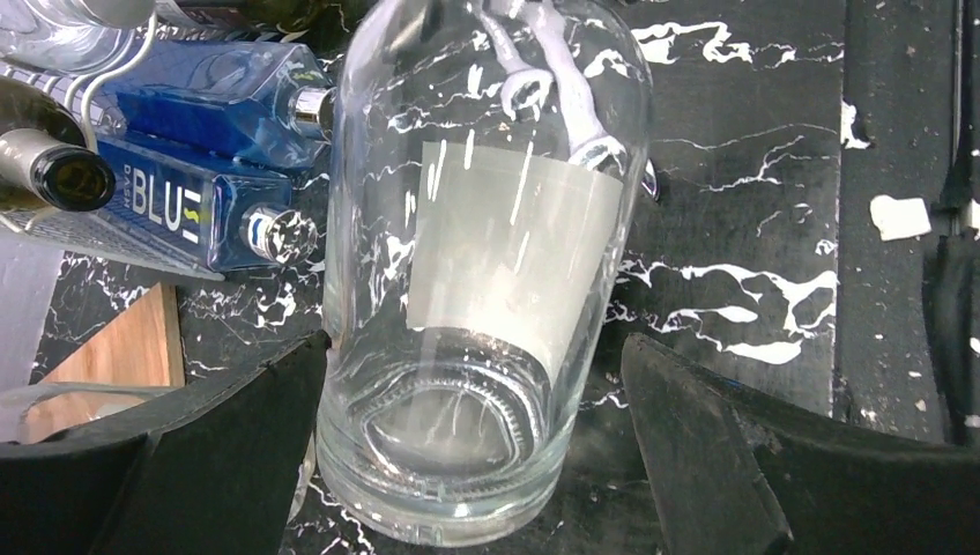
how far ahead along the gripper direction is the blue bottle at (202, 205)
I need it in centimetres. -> About 14.0 cm.
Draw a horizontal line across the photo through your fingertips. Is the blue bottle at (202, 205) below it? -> No.
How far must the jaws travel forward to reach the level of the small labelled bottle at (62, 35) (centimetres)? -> About 28.6 cm along the axis.
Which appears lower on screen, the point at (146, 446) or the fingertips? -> In the picture, the point at (146, 446) appears lower than the fingertips.
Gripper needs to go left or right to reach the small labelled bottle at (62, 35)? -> Should be left.
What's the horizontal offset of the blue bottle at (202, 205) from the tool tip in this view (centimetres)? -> That's 16.1 cm left.
